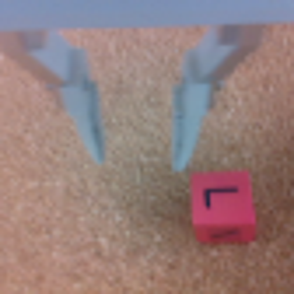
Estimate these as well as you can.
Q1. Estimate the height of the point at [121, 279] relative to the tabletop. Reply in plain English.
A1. Relative to the tabletop, the height of the point at [121, 279] is 0.0 centimeters.

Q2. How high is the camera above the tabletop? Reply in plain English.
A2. The lens's height over the tabletop is 24.2 centimeters.

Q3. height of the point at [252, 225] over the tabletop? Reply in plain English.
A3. Measured up from the tabletop, the point at [252, 225] is at 3.4 centimeters.

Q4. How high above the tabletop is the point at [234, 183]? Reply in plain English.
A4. The point at [234, 183] is 3.8 centimeters above the tabletop.

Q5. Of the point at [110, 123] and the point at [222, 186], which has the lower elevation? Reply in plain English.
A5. The one that's lower is the point at [110, 123].

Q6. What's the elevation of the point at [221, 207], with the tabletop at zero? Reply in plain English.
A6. Measured up from the tabletop, the point at [221, 207] is at 3.7 centimeters.

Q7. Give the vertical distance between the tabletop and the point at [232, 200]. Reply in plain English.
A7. Measured up from the tabletop, the point at [232, 200] is at 3.7 centimeters.

